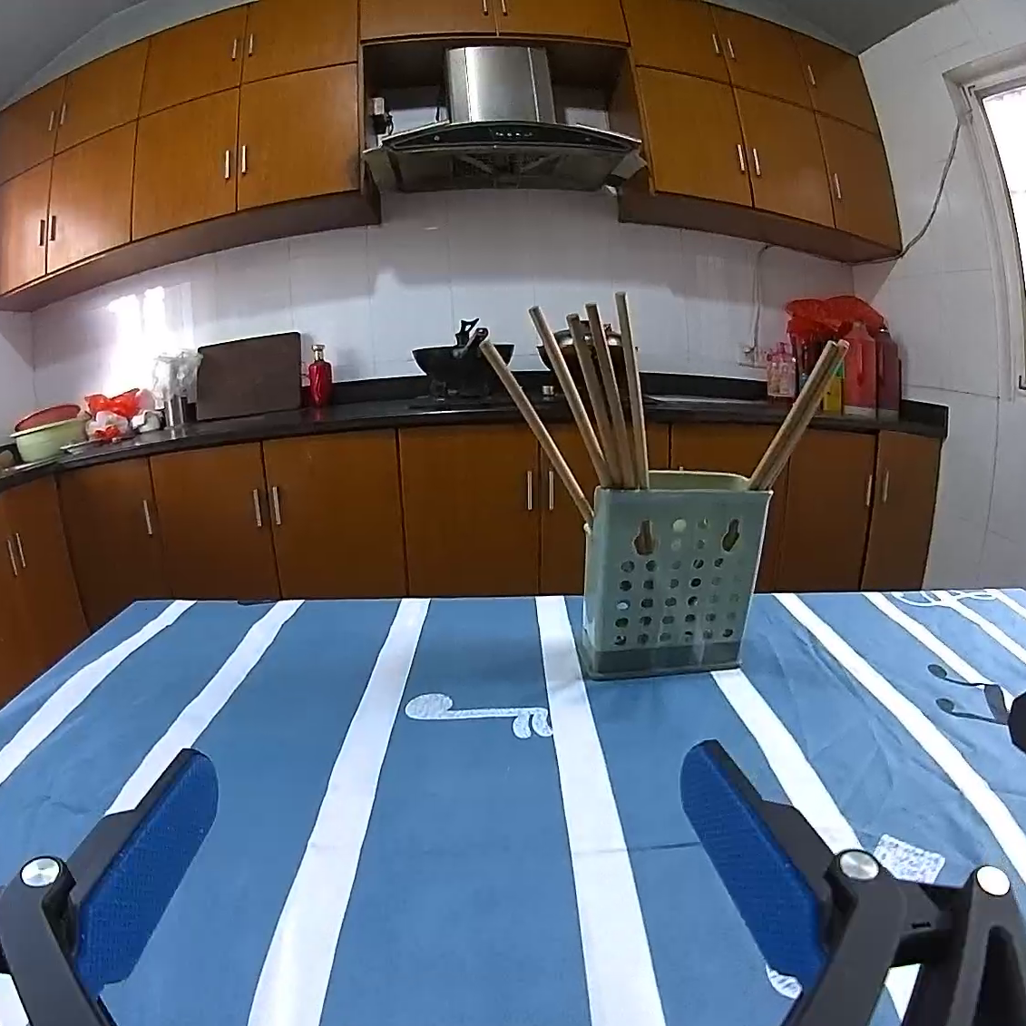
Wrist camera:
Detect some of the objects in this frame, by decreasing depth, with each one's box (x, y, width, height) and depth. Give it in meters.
1. red bottle: [308, 344, 25, 63]; 1.837 m
2. wooden cabinet: [59, 459, 106, 170]; 1.535 m
3. wooden cabinet: [262, 431, 144, 167]; 1.527 m
4. wooden cabinet: [150, 443, 129, 157]; 1.508 m
5. wooden cabinet: [399, 425, 141, 171]; 1.506 m
6. wooden cabinet: [777, 429, 98, 162]; 1.453 m
7. wooden cabinet: [861, 431, 80, 159]; 1.447 m
8. wooden cabinet: [132, 89, 107, 150]; 1.301 m
9. wooden cabinet: [47, 123, 89, 149]; 1.294 m
10. wooden cabinet: [237, 64, 124, 146]; 1.277 m
11. range hood: [363, 45, 282, 147]; 1.216 m
12. green plastic utensil holder: [579, 471, 192, 208]; 0.371 m

